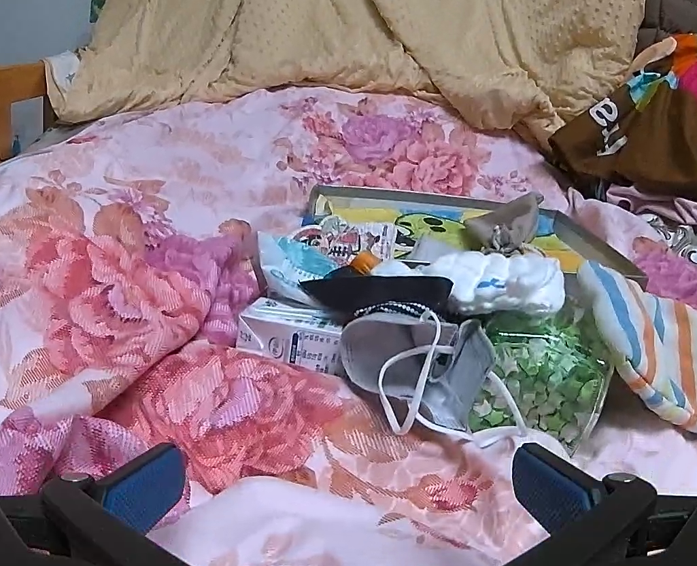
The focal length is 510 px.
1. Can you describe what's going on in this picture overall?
A two-fingered gripper faces a cluttered pile of items on pink floral bedding. The pile includes a grey mask with white ear loops, a small white carton, a clear container of green pieces, a bundle of white braided material and a shallow tray with a colourful picture in it. A cream blanket is draped behind, with a striped cloth and a brown fabric item with white lettering off to the right.
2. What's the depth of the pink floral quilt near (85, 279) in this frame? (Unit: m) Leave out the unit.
0.275
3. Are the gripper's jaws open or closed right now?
Open, with the jaws apart
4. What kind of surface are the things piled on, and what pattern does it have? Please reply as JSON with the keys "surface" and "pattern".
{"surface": "bedding", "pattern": "floral"}
